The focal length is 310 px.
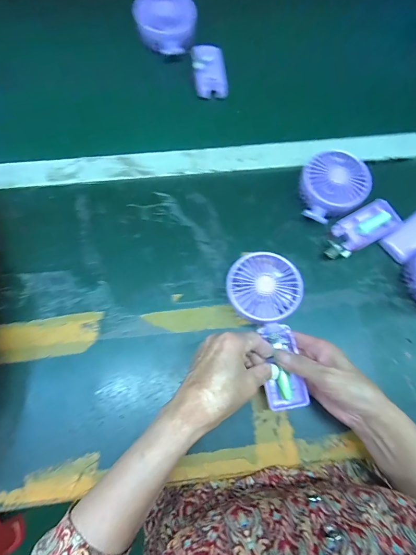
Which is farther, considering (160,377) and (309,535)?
(160,377)

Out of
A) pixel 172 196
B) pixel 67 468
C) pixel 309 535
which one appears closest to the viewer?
pixel 309 535

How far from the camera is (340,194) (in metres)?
0.415

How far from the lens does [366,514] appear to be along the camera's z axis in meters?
0.231

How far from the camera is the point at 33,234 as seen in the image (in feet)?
1.397

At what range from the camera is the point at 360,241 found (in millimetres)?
420

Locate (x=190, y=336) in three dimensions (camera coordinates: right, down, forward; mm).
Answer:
(-23, 75, 383)

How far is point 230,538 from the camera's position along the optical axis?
218mm

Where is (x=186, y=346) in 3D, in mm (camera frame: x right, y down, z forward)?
(-27, 87, 380)

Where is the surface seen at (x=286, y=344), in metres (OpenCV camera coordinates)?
(0.093, 0.079, 0.353)

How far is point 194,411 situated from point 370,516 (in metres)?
0.164

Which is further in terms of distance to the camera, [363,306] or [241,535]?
[363,306]

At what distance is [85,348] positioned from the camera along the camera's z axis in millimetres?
376

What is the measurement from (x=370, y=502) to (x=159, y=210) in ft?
1.322

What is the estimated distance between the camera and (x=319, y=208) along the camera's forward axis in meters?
0.415

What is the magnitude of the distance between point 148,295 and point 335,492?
0.291m

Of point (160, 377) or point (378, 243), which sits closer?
point (160, 377)

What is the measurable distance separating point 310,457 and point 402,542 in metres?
0.129

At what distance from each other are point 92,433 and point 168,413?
0.148 metres

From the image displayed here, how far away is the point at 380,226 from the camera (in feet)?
1.429

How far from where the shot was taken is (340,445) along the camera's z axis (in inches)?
13.43

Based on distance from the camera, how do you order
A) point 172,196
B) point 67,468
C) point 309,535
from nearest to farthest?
point 309,535
point 67,468
point 172,196

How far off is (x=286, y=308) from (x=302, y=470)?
18.5 cm
